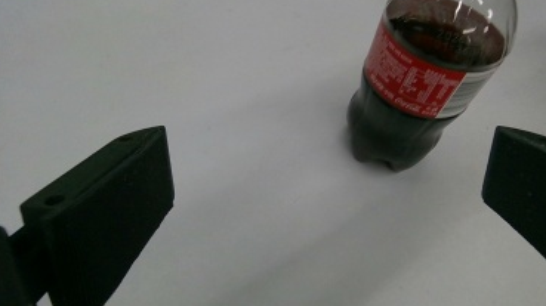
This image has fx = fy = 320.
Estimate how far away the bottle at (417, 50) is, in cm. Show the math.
Physical size ≈ 5.7 cm
Endpoints: (376, 35), (488, 77)
Size in the image = √((488 − 376)² + (77 − 35)²) = 120 px
Distance from the camera = focal length × physical size ÷ size in the image = 320 × 5.7 ÷ 120 = 15.2 cm
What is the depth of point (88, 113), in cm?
22.1
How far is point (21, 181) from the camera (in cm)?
18.8
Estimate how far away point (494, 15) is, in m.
0.14
